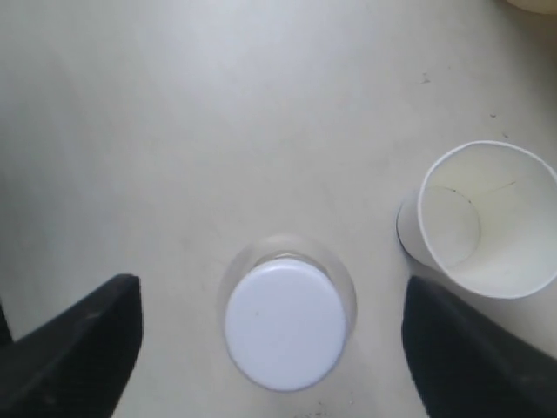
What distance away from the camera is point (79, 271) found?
0.295m

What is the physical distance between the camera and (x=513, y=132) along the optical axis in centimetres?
29.7

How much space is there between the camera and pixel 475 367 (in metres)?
0.084

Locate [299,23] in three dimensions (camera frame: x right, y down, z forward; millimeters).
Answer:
(17, -122, 315)

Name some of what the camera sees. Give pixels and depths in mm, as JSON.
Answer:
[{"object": "bottle", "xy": [282, 325], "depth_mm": 134}, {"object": "paper cup", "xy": [478, 222], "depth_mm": 286}]

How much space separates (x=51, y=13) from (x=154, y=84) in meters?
0.098

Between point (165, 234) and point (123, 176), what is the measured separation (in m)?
0.052

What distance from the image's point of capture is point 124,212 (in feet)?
0.984

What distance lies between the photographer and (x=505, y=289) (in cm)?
20.9

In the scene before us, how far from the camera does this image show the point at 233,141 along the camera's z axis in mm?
304

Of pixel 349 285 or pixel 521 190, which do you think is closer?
pixel 521 190

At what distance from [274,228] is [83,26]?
0.678ft

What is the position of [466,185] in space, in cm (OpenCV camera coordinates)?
(12.0, -0.3, 27.5)

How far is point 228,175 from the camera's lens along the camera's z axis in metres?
0.301

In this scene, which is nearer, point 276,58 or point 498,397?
point 498,397

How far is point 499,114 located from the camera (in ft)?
0.981

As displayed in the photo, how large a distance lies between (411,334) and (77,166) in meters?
0.267
